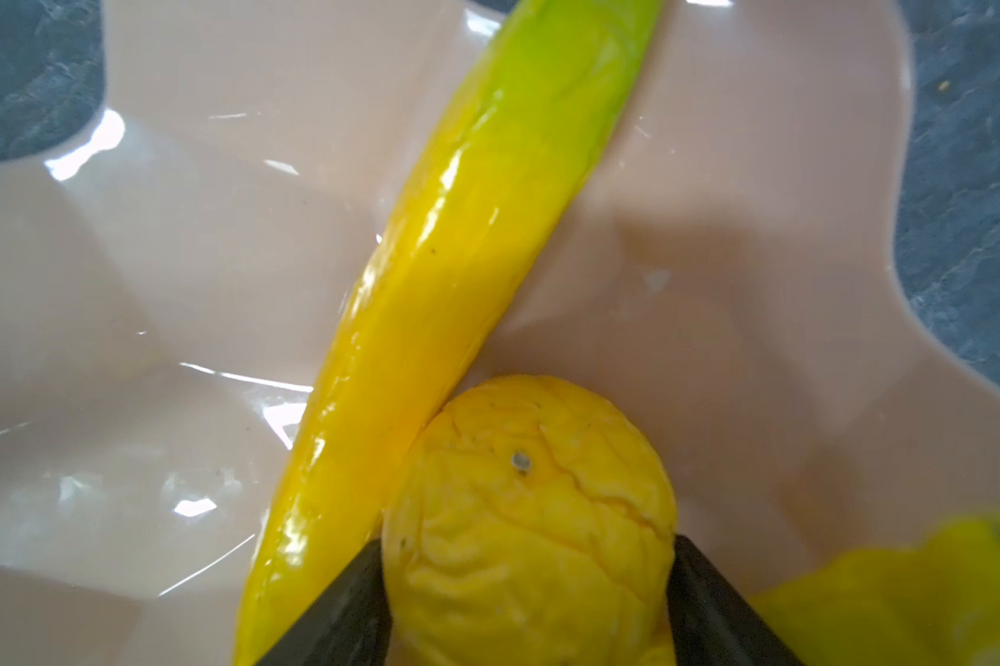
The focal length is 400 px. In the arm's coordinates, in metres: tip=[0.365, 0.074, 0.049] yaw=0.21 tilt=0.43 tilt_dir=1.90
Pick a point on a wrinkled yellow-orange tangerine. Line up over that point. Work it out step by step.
Wrinkled yellow-orange tangerine: at (524, 541)
Spot straight below the gripper: (533, 572)
Offset right in the image ≈ -0.001 m
Offset up in the image ≈ 0.018 m
Image right, in the arm's axes = (cos(yaw), sin(yaw)) = (cos(0.21), sin(0.21)) = (0.978, 0.208)
Image up, in the arm's axes = (-sin(yaw), cos(yaw)) = (-0.208, 0.978)
Move = offset right × image right + offset up × image up = -0.001 × (0.978, 0.208) + 0.018 × (-0.208, 0.978) = (-0.005, 0.017) m
New position = tip + move = (0.365, 0.074) + (-0.005, 0.017) = (0.360, 0.091) m
Length of the move = √((-0.005)² + 0.017²) = 0.018 m
Lined up before the move (within 0.02 m)? 0.018 < 0.02, so yes
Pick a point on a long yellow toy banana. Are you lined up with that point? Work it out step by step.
Long yellow toy banana: at (439, 295)
Spot straight below the gripper: (533, 572)
Offset right in the image ≈ -0.020 m
Offset up in the image ≈ 0.060 m
Image right, in the arm's axes = (cos(yaw), sin(yaw)) = (cos(0.21), sin(0.21)) = (0.978, 0.208)
Image up, in the arm's axes = (-sin(yaw), cos(yaw)) = (-0.208, 0.978)
Move = offset right × image right + offset up × image up = -0.020 × (0.978, 0.208) + 0.060 × (-0.208, 0.978) = (-0.032, 0.055) m
New position = tip + move = (0.365, 0.074) + (-0.032, 0.055) = (0.333, 0.129) m
Length of the move = √((-0.032)² + 0.055²) = 0.064 m
Lined up (within 0.02 m)? 0.064 ≥ 0.02, so no
